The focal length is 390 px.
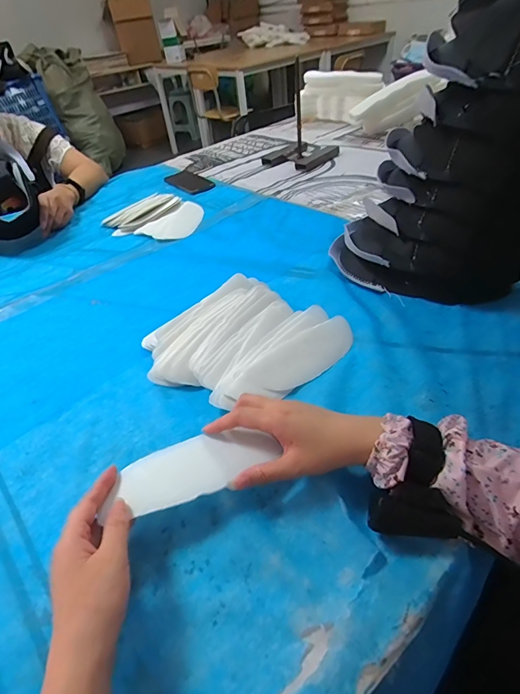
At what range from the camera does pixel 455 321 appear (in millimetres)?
534

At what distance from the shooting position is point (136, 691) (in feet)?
0.932

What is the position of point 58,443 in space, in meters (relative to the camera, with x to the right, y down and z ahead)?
(-0.233, 0.112, 0.455)

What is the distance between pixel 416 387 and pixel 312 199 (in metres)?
0.564

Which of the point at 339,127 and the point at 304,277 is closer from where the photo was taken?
the point at 304,277

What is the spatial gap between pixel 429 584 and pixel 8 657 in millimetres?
338

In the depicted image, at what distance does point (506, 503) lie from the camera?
1.031ft

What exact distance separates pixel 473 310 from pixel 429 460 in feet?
0.988

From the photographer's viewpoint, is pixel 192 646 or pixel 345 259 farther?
pixel 345 259

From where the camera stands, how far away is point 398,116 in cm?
102.9

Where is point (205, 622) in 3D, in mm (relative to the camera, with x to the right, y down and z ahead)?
(-44, 220, 313)

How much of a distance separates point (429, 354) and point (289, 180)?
651 mm

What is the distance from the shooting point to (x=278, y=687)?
28.1cm

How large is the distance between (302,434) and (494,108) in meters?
0.387

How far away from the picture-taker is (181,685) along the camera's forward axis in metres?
0.285

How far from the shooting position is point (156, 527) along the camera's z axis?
0.369 metres

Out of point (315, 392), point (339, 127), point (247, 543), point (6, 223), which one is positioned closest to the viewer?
point (247, 543)

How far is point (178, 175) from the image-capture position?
41.41 inches

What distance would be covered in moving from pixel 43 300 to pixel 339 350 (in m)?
0.515

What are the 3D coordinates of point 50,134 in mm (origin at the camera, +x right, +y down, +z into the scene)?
(-603, -611, 1127)

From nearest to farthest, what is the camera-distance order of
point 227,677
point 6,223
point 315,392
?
point 227,677 → point 315,392 → point 6,223

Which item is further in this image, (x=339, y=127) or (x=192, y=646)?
(x=339, y=127)

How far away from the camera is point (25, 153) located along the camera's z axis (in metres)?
1.102
